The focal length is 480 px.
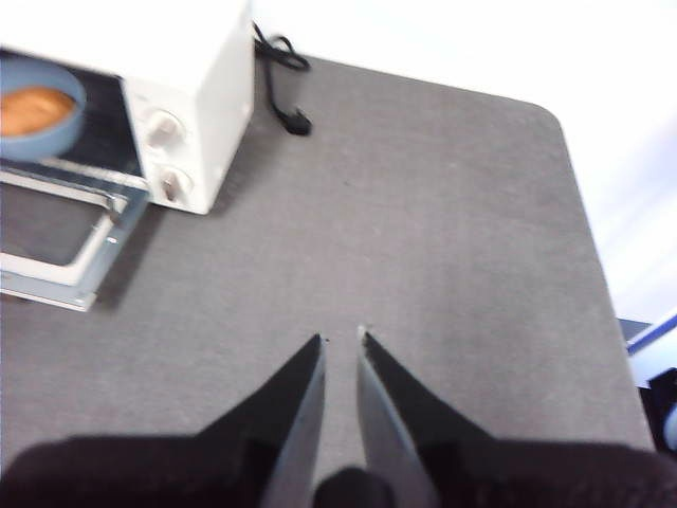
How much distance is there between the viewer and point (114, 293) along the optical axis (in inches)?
20.42

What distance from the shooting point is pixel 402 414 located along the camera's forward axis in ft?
0.28

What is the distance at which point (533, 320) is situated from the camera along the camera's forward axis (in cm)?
60.1

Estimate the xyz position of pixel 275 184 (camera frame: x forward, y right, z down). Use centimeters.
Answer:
(65.0, -9.7, -9.3)

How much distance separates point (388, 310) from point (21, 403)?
38.0 cm

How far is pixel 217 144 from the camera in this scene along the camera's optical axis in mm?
538

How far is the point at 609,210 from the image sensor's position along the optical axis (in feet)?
3.58

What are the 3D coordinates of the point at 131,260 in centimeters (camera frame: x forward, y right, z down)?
(54.5, -24.5, 1.0)

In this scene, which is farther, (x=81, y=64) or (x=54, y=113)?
(x=54, y=113)

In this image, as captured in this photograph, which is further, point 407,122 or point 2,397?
point 407,122

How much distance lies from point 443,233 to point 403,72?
0.35 meters

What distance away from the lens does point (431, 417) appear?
0.09m

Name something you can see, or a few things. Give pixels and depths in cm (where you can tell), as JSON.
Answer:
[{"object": "black power cord", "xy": [297, 124]}, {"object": "bowl", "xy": [73, 126], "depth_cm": 48.4}, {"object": "orange-brown potato", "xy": [31, 109], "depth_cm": 47.6}, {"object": "oven", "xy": [223, 86], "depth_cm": 50.8}]

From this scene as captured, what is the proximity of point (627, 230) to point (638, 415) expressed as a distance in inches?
28.54

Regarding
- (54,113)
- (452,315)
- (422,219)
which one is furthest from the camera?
(422,219)

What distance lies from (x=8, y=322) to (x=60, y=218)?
135 millimetres

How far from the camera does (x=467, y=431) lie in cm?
8.3

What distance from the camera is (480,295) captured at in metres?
0.61
